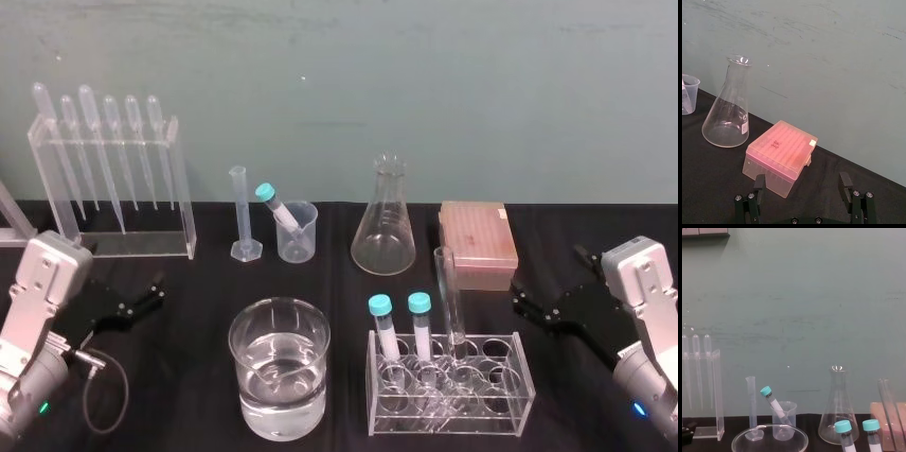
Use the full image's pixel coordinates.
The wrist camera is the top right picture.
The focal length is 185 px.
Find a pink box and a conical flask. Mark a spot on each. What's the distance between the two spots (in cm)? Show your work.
Pink box: pixel (780, 156), depth: about 26.7 cm
Conical flask: pixel (729, 112), depth: about 30.1 cm
Offset across the image: about 10.8 cm
Depth offset = 30.1 - 26.7 = 3.4 cm
Distance = sqrt(offset across the image^2 + depth offset^2) = sqrt(10.8^2 + 3.4^2) = 11.3 cm
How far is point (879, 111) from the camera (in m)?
0.576
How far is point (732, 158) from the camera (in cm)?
30.4
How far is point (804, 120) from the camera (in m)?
0.678
